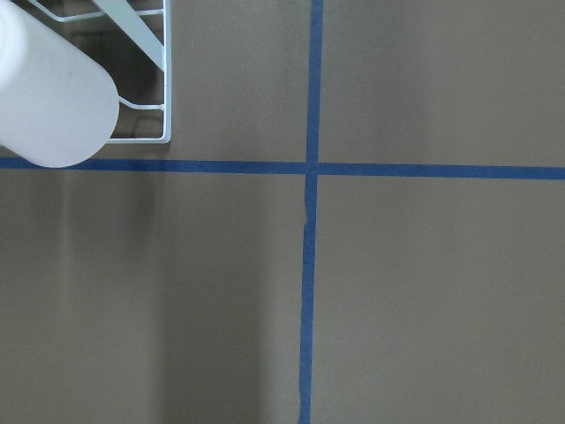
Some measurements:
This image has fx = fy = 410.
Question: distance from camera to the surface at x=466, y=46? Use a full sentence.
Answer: Measured from the camera, the surface at x=466, y=46 is 32 cm away.

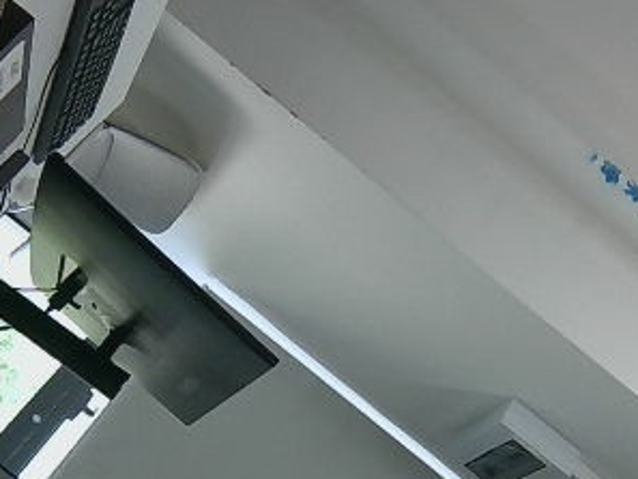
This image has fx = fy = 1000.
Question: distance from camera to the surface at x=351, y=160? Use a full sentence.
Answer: Measured from the camera, the surface at x=351, y=160 is 242 cm away.

